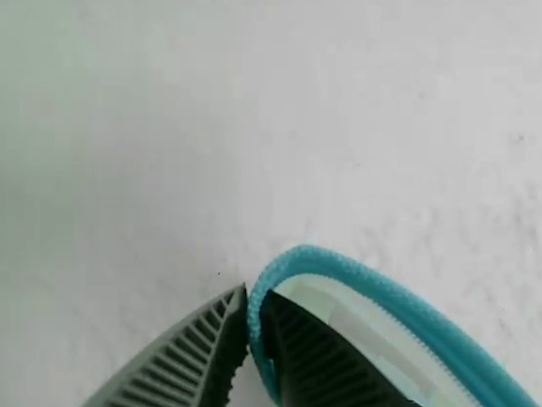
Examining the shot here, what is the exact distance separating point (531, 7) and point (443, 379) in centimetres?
29.8

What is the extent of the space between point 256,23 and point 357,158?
13.1 cm

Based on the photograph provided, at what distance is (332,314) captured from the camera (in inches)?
10.57

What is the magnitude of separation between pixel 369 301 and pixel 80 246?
0.20 meters

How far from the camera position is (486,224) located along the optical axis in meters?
0.32

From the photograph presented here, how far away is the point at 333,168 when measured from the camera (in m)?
0.32

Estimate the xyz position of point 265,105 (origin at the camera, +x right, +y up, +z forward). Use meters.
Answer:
(-0.004, 0.074, 0.331)

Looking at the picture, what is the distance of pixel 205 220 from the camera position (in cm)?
31.3

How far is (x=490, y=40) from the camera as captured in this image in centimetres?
34.7

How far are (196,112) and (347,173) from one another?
0.12 metres

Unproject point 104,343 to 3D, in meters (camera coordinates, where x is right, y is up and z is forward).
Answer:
(-0.111, -0.094, 0.295)

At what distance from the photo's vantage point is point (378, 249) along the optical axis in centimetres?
31.2

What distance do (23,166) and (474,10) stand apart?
14.30 inches

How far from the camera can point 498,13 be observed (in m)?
0.35

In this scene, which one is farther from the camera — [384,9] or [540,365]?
[384,9]

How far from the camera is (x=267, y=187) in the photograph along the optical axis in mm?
319

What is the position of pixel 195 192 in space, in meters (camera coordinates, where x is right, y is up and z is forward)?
(-0.055, 0.008, 0.317)

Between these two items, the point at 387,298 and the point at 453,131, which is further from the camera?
the point at 453,131

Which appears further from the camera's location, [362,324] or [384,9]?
[384,9]

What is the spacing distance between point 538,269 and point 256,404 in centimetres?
22.0

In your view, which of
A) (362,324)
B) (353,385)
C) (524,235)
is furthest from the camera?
(524,235)

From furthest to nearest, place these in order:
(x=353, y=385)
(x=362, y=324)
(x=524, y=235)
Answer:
(x=524, y=235) → (x=362, y=324) → (x=353, y=385)

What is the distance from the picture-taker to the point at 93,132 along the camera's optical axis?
0.32 m
